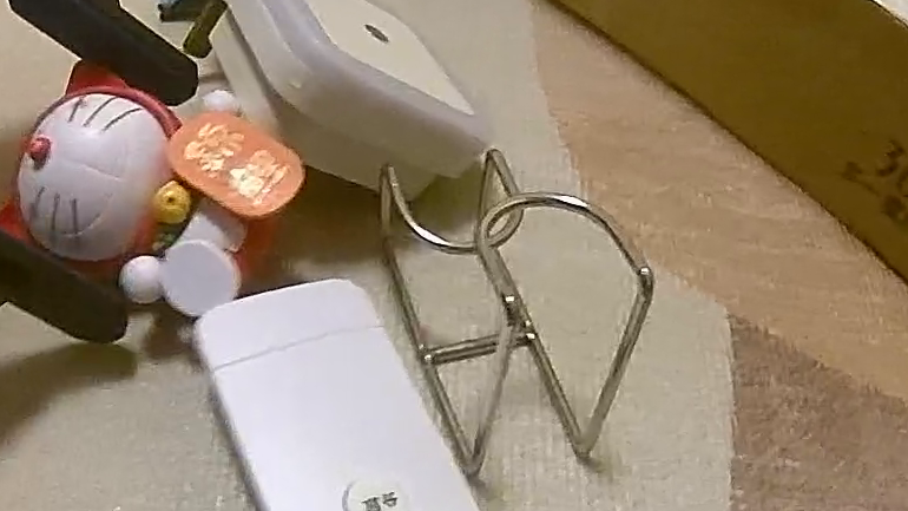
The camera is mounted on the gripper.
If the red Doraemon toy slid sideways at a constant speed, which way, right or left, would get it out of the photo sooner?
A) left
B) right
A)
In a left-to-right scan of the image, is the red Doraemon toy met before or after the midpoint?
A) after
B) before
B)
